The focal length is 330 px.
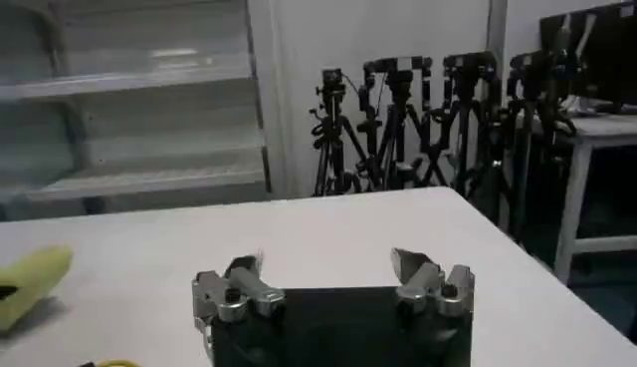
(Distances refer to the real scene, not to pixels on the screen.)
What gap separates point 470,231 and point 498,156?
32.61 inches

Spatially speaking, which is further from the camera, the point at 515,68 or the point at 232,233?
the point at 515,68

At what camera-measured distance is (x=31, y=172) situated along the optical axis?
125.2 cm

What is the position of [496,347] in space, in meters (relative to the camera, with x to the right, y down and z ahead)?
(0.171, 0.154, 0.321)

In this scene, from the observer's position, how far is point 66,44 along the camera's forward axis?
1413 mm

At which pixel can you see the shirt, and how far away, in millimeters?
(30, 279), 384 millimeters

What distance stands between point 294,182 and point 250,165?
0.44 m

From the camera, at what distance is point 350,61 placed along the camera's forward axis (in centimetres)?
162.0

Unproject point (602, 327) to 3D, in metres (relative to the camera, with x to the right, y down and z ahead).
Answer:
(0.286, 0.140, 0.333)

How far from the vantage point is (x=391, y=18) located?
1580mm

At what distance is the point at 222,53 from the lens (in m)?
1.45

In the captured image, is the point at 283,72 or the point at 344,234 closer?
the point at 344,234

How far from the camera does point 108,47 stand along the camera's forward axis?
142.3 cm

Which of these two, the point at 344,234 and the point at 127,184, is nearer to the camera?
the point at 344,234

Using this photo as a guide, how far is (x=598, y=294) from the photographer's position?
1353 mm

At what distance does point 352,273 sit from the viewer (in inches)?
18.03

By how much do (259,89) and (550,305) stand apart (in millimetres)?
899

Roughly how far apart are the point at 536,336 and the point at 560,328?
30 millimetres
